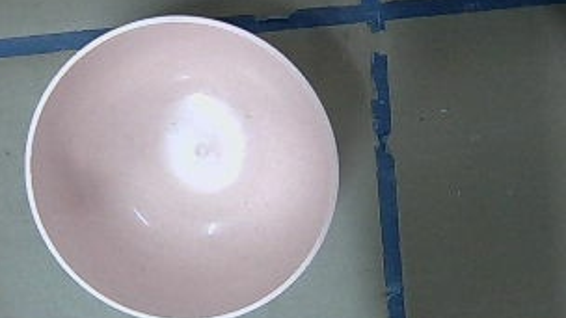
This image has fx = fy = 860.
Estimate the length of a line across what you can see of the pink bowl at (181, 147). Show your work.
True span ≈ 14.8 cm
Opposite edges: (26, 170), (337, 170)
Span in the image = 337 − 26 = 311 px
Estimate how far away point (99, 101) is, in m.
0.442
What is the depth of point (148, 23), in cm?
39.2
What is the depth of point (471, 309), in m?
0.487
